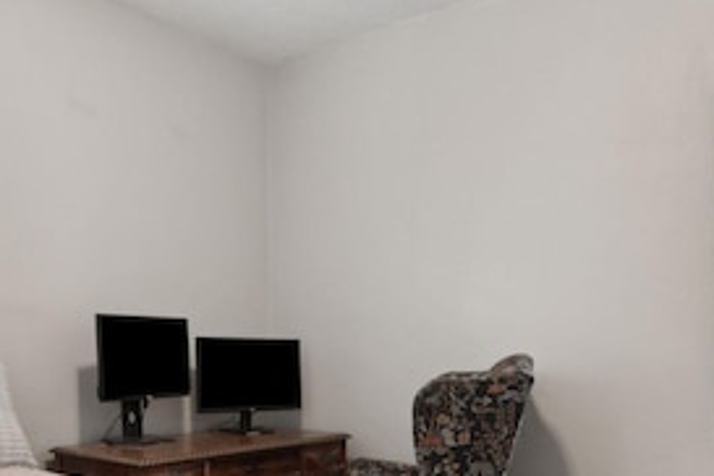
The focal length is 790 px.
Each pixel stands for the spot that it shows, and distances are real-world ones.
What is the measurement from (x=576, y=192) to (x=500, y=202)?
0.30 metres

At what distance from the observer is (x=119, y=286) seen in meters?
3.23

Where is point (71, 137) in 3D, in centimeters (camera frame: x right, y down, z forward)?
(-113, -38, 314)

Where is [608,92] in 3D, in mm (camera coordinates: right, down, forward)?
(881, -492, 2986)

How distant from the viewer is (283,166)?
3944 millimetres

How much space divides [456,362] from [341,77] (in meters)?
1.43

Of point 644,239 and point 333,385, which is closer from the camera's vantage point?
point 644,239

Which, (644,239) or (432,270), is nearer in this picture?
(644,239)

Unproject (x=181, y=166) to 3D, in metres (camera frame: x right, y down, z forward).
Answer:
(-0.79, -0.31, 3.59)

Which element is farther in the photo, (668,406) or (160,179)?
(160,179)

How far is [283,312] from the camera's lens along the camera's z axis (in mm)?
3852

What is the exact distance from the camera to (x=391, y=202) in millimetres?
3508

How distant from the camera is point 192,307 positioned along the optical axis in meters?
3.53

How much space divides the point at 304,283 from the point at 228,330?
425mm

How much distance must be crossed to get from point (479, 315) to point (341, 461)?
88 cm

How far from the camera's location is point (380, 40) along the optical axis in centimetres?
365

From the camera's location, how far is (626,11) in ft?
9.80

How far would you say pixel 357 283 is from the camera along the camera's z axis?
359 cm

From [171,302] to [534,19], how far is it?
6.08ft

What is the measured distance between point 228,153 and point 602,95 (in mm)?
1703

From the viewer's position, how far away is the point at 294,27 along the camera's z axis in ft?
11.9
